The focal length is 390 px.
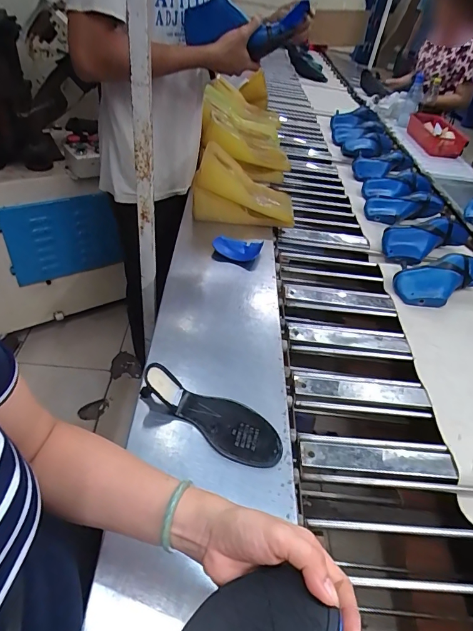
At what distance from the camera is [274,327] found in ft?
2.502

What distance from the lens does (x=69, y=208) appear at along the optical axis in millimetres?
1365

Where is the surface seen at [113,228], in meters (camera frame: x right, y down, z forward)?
(-0.456, -0.321, 1.441)

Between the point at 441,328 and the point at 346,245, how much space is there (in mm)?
363

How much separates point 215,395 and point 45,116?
3.705 ft

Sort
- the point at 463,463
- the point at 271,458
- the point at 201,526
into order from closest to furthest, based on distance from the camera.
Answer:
the point at 201,526 → the point at 271,458 → the point at 463,463

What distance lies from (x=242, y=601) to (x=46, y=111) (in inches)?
55.19

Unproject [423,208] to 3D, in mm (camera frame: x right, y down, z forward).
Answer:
(626, -360, 1302)

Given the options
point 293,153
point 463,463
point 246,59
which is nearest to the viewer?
point 463,463

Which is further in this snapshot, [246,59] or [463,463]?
[246,59]

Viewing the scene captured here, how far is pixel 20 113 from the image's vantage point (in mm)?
1208

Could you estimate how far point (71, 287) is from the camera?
1533mm

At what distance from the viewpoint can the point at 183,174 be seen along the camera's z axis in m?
1.050

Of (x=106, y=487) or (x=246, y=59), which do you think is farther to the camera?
(x=246, y=59)

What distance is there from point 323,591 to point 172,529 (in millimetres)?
130

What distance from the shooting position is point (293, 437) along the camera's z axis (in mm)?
617

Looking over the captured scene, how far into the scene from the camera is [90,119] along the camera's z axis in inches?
53.95

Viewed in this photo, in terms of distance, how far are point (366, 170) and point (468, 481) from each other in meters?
1.211

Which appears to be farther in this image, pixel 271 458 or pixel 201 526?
pixel 271 458

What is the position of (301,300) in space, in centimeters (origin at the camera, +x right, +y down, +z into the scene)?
(14.8, -3.5, 88.7)

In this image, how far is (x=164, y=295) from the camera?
2.612ft

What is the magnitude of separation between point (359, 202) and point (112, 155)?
0.846m

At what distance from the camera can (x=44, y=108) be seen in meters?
1.218
